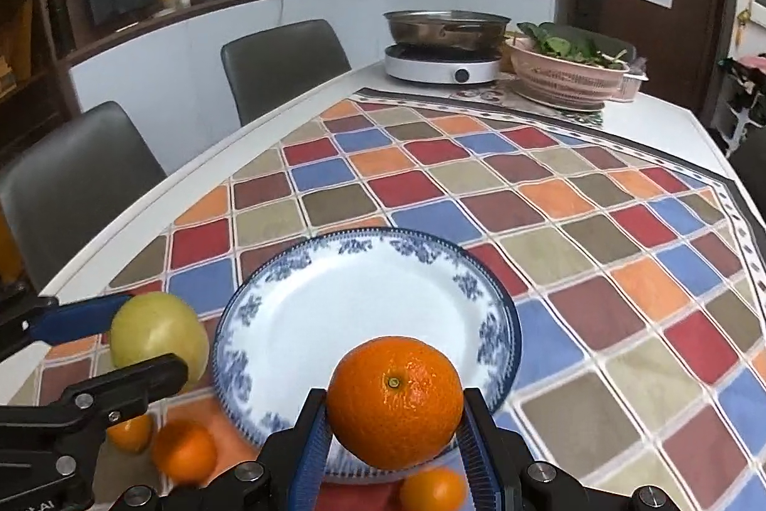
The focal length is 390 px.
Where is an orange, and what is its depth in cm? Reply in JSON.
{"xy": [393, 402], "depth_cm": 9.9}
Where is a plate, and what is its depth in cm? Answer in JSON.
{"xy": [344, 289], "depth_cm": 31.0}
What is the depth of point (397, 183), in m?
0.43
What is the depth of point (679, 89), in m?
1.55
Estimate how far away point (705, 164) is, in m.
0.51
